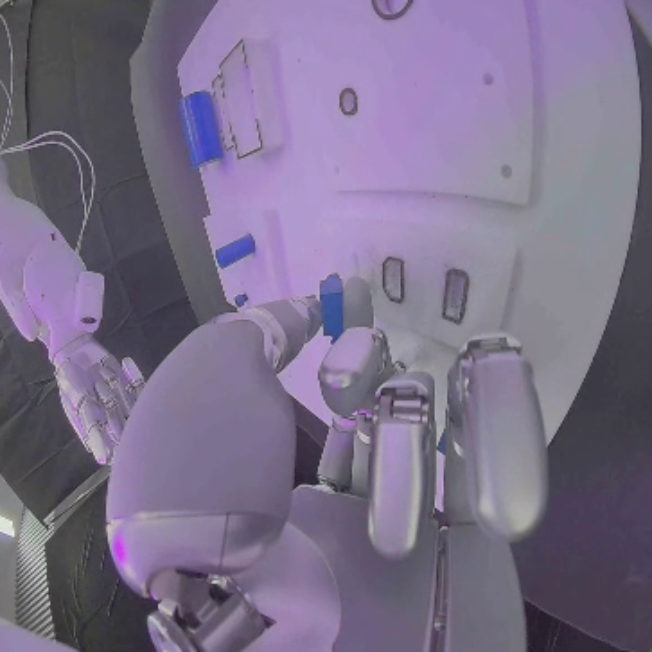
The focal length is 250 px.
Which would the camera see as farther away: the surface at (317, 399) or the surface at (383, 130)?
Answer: the surface at (317, 399)
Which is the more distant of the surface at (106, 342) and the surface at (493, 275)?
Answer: the surface at (106, 342)
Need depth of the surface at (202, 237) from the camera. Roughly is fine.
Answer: about 37 centimeters
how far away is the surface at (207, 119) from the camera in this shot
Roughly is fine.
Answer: about 19 centimeters
